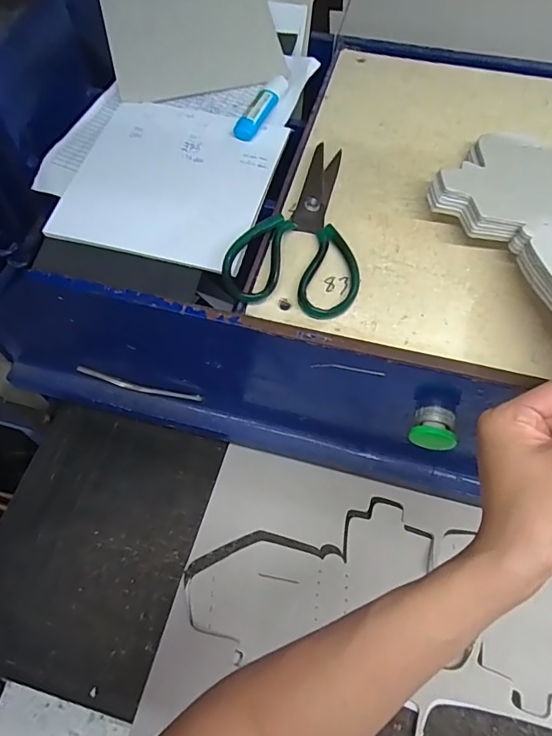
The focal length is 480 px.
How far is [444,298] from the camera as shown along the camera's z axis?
40.0cm

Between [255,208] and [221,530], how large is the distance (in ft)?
1.26

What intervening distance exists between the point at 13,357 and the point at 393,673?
51.9 centimetres

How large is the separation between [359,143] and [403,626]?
0.45 meters

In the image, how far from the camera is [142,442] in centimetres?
65.9

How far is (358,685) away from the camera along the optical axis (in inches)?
11.37

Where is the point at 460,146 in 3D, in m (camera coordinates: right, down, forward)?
(0.191, -0.229, 0.495)

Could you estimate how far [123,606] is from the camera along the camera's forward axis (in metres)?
0.56

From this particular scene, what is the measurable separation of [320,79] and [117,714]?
0.74 m

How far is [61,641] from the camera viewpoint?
55.1 cm

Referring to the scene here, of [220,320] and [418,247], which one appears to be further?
[418,247]

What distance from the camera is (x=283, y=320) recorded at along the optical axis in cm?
39.3

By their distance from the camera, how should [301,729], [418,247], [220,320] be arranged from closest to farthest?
[301,729] < [220,320] < [418,247]

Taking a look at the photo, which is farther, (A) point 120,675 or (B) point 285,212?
(A) point 120,675

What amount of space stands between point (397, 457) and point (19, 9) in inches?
23.73

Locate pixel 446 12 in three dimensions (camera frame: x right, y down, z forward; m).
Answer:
(0.516, -1.072, 1.443)

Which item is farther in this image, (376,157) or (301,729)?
(376,157)

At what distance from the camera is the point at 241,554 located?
58.2cm

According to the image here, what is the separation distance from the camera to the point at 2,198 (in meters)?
0.51

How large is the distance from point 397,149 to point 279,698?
488mm

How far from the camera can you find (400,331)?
385mm

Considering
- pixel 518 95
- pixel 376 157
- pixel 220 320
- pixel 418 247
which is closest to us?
pixel 220 320

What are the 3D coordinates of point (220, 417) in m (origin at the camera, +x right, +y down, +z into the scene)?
(-0.064, 0.057, 0.549)
